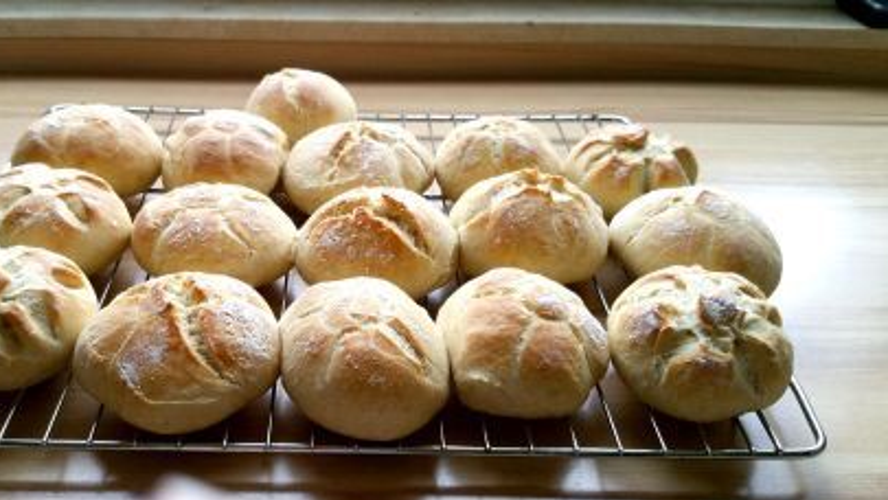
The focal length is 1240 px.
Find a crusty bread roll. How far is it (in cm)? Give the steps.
Pixel: (178, 351)
Edges: (73, 373), (277, 334)
Size in the image = sqrt((277 - 73)^2 + (373 - 334)^2) = 208 px
True size: about 9.2 cm
Distance = focal length * true size / size in the image = 1240 * 9.2 / 208 = 54.8 cm
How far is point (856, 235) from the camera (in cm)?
70.7
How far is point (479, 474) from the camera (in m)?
0.540
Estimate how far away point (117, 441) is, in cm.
54.5
